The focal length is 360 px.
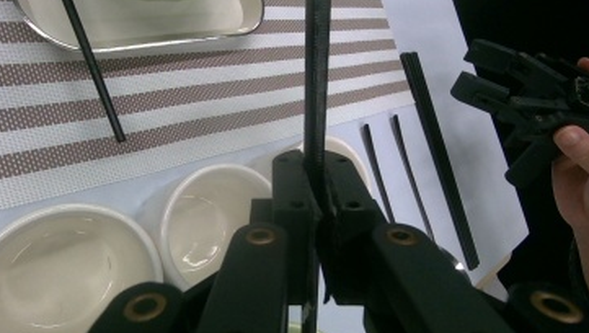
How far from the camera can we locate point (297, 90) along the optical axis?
0.283 m

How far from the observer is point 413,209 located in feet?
1.145

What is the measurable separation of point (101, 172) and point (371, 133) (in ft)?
0.745

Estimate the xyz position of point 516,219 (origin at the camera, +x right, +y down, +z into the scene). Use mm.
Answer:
(285, 68, 472)

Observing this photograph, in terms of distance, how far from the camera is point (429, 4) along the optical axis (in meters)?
0.432

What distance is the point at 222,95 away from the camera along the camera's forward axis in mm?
241

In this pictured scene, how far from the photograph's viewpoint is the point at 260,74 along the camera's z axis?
0.263m

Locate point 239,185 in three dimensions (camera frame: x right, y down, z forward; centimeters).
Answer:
(-2.8, 1.0, 17.9)

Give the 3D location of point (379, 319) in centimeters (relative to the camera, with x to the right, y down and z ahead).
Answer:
(1.7, 3.1, 7.4)

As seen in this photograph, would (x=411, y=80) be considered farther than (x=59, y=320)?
Yes

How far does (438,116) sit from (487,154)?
10.5 cm

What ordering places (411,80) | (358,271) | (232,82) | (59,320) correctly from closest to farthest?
1. (358,271)
2. (59,320)
3. (232,82)
4. (411,80)

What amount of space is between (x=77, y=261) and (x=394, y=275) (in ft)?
0.550

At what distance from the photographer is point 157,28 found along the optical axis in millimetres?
217

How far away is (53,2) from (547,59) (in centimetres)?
40.6

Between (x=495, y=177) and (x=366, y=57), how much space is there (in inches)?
9.62

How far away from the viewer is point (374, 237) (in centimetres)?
7.4

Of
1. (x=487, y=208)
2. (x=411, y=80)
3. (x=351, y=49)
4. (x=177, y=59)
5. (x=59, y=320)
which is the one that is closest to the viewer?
(x=59, y=320)

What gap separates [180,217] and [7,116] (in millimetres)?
101

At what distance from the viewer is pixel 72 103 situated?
184mm

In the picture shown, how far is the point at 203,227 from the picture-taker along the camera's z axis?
0.697 ft

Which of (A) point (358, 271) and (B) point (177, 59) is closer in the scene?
(A) point (358, 271)

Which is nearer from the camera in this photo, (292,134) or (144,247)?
(144,247)
